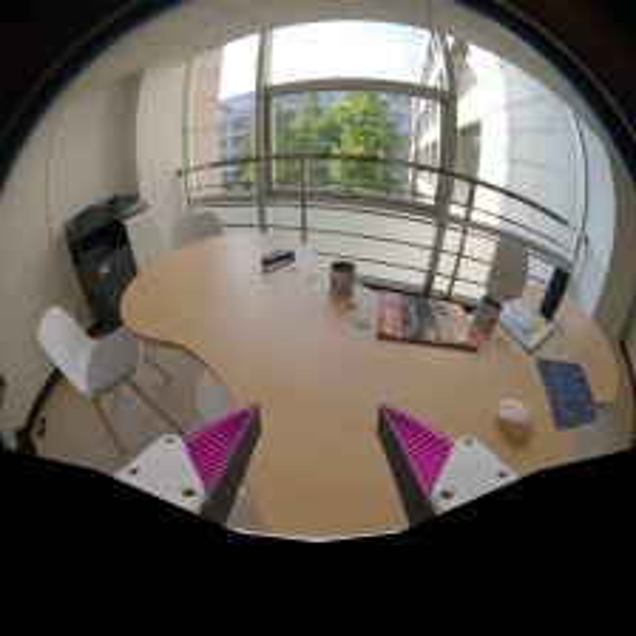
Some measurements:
From the lens, the mouse at [515, 415] is about 1.1 feet away.
Relative to the camera, the cup at [342, 279] sits at a depth of 2.3 feet.
From where the picture was taken, the worktop at [285, 342] is about 1.9 feet away.
